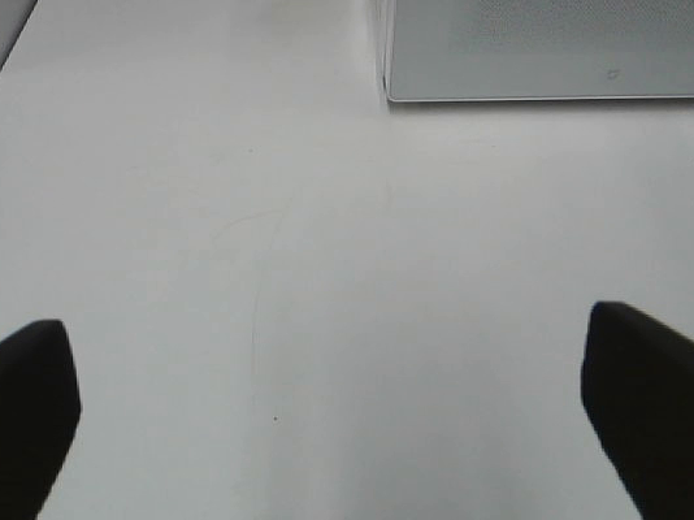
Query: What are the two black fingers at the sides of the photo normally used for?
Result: Gripping and picking up objects
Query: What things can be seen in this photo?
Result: There is a pale, lightly marked flat surface, part of a grey object with a straight edge at the top right, and two black gripper fingers at the sides.
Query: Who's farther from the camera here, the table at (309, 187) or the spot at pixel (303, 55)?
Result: The spot at pixel (303, 55).
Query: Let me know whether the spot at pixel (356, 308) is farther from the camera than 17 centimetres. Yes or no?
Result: Yes.
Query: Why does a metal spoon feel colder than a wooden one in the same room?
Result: Metal conducts heat away from your hand faster than wood does.
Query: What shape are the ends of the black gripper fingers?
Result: They are rounded, with sides that widen towards the edges of the photo.
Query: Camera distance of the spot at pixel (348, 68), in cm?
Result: 57.1 centimetres.
